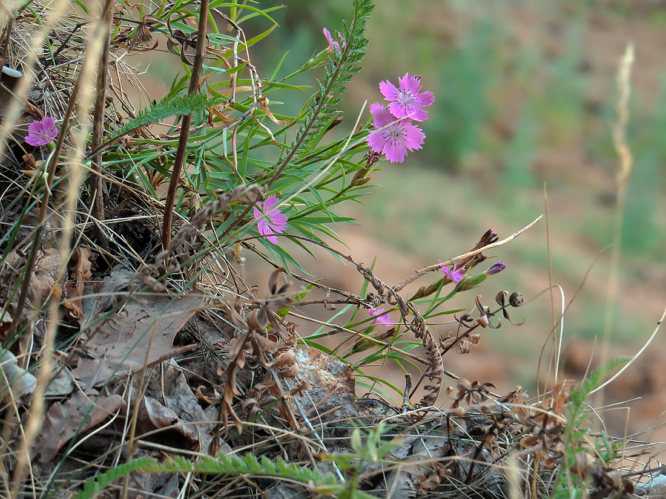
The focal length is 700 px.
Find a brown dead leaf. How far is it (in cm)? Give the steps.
Location: (135, 338)
Endpoints: (74, 377), (202, 297)
Apparent size = √((202 - 74)² + (377 - 297)²) = 151 px
True size ≈ 6.4 cm
Distance from the camera = focal length × true size / apparent size = 700 × 6.4 / 151 = 29.7 cm
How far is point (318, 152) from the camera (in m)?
0.379
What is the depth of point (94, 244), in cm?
32.7
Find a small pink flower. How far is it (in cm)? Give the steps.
Location: (393, 134)
Endpoints: (370, 112), (413, 150)
Apparent size = √((413 - 370)² + (150 - 112)²) = 57 px
True size ≈ 2.9 cm
Distance from the camera = focal length × true size / apparent size = 700 × 2.9 / 57 = 35.6 cm
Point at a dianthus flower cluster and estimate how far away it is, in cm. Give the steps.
Location: (399, 118)
Endpoints: (387, 159), (412, 75)
Apparent size = √((412 - 387)² + (159 - 75)²) = 88 px
True size ≈ 4.4 cm
Distance from the camera = focal length × true size / apparent size = 700 × 4.4 / 88 = 35.0 cm
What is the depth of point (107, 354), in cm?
29.4
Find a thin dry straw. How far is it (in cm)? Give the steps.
Location: (621, 198)
Endpoints: (600, 403), (629, 43)
Apparent size = √((629 - 600)² + (403 - 43)²) = 361 px
True size ≈ 18.0 cm
Distance from the camera = focal length × true size / apparent size = 700 × 18.0 / 361 = 34.9 cm
